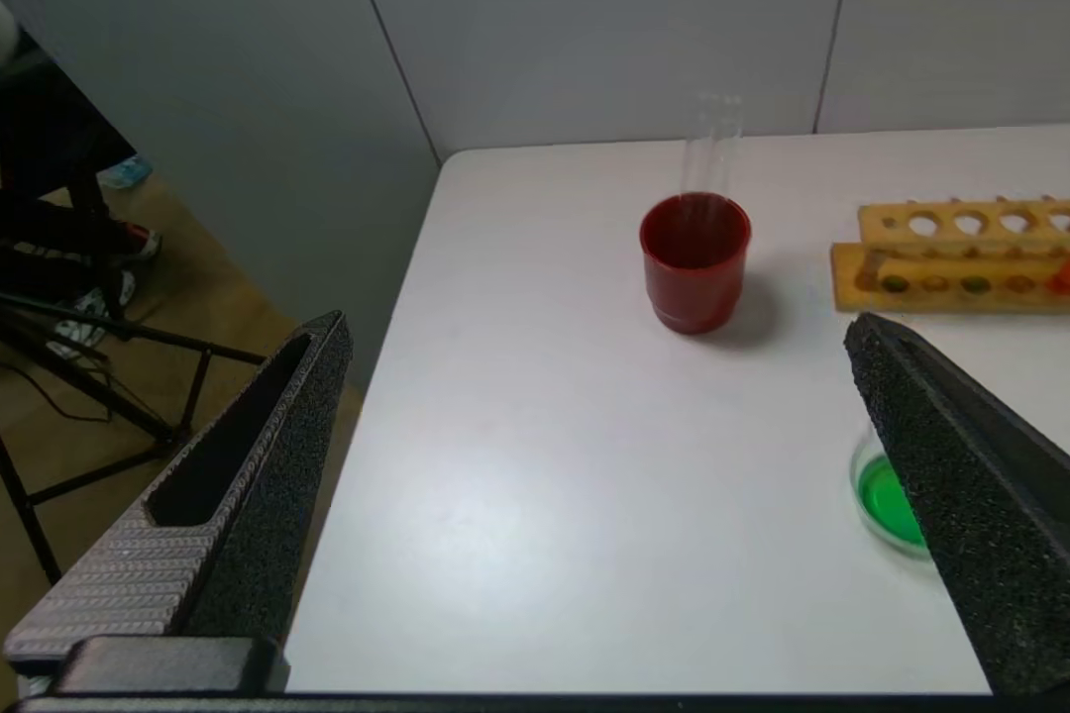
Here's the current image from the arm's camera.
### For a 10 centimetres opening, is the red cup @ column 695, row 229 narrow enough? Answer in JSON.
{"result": true}

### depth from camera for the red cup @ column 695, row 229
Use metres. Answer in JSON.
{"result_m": 0.523}

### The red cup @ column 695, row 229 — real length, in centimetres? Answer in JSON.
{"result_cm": 11.1}

